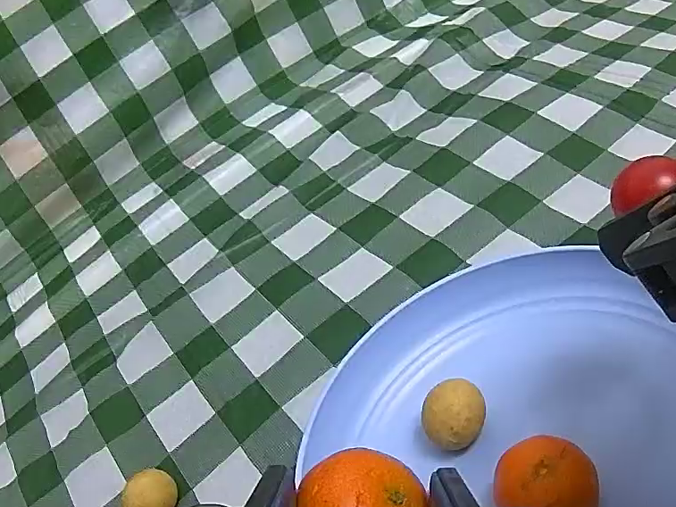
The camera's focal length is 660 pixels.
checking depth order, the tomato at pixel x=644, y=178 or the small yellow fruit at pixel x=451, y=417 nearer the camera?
tomato
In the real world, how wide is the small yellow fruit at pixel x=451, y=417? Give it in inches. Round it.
1
